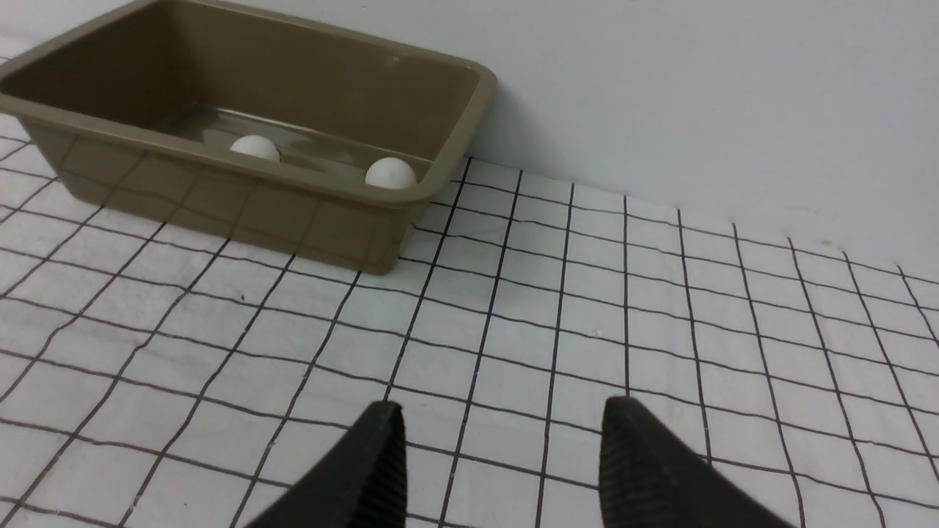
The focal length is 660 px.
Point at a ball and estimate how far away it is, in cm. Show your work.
Position in the image: (389, 174)
Edge pixels: (366, 173), (414, 173)
Span in pixels = 414 - 366 = 48 px
True span ≈ 3.7 cm
Depth = focal length × true span / span in pixels = 660 × 3.7 / 48 = 50.9 cm
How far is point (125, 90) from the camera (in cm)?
53.0
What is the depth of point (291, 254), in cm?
46.8
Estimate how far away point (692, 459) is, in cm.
9.1
